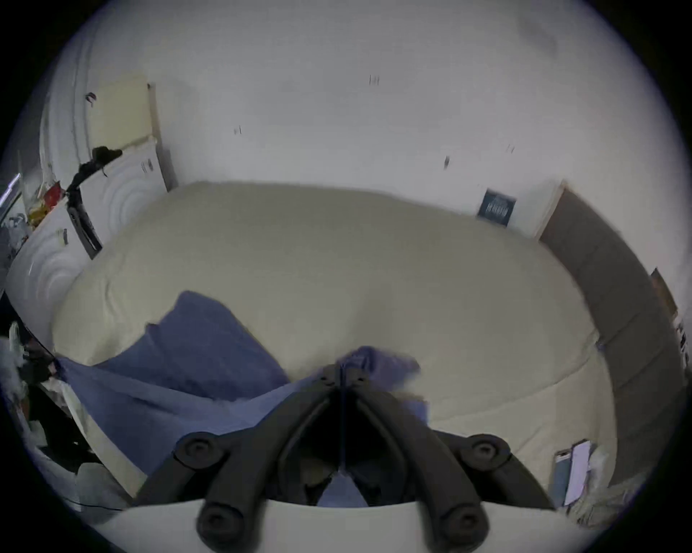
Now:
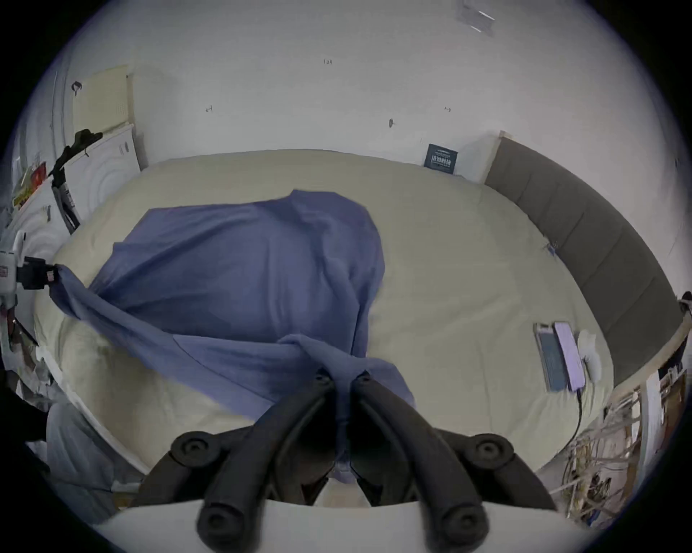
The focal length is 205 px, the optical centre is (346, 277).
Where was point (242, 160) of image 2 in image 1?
[275, 199]
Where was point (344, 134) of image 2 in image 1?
[392, 173]
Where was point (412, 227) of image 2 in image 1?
[469, 346]
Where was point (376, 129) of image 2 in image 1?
[429, 169]
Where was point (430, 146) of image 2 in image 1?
[488, 192]
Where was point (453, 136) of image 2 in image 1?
[513, 182]
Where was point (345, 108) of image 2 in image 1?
[395, 142]
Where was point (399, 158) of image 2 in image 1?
[451, 204]
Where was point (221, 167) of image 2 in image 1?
[251, 209]
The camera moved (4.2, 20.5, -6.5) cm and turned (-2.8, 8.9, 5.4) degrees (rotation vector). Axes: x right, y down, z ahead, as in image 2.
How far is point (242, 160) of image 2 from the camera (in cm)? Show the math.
Same point in image 1: (275, 199)
Lens distortion: too large to triangulate
Depth by eye ≈ 71.5 cm
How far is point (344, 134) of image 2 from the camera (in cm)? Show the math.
Same point in image 1: (392, 173)
Lens distortion: too large to triangulate
Depth by eye ≈ 85.7 cm
